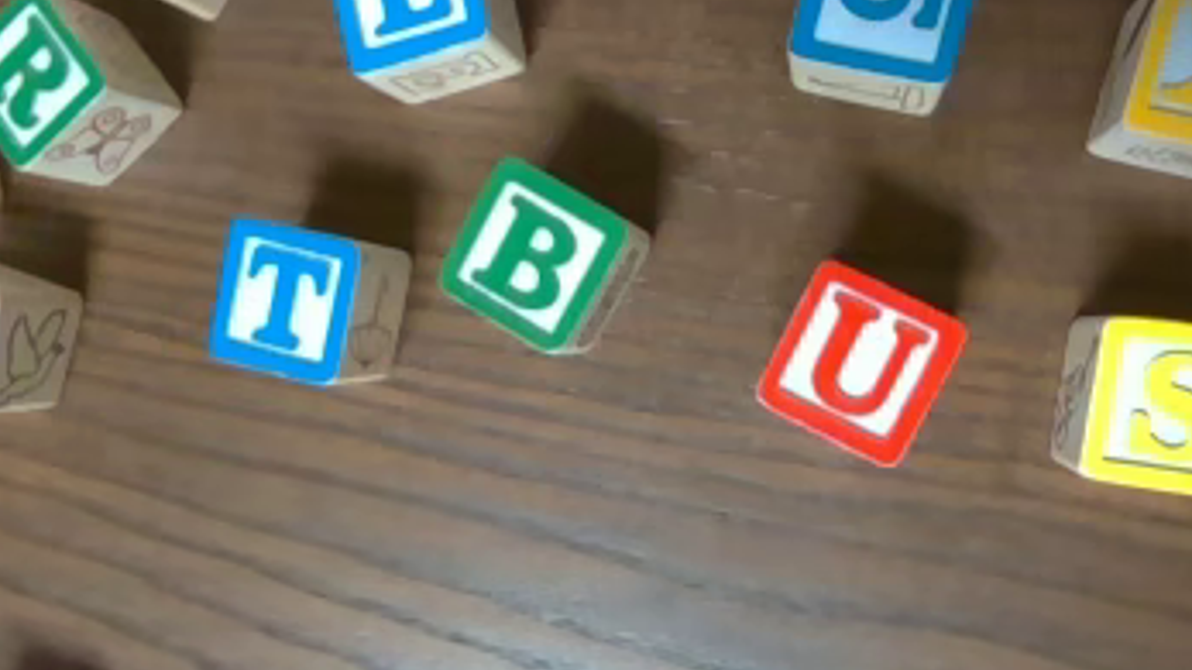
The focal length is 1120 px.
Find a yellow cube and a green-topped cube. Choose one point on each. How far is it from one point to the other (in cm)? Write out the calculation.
Yellow cube: at (1169, 386), depth ≈ 19.7 cm
Green-topped cube: at (544, 259), depth ≈ 21.9 cm
Difference across the image ≈ 11.5 cm
Depth difference = 21.9 - 19.7 = 2.2 cm
Total distance = √(difference across the image² + depth difference²) = √(11.5² + 2.2²) = 11.7 cm
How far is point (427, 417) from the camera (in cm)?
25.9
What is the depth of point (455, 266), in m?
0.223
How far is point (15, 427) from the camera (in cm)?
28.2
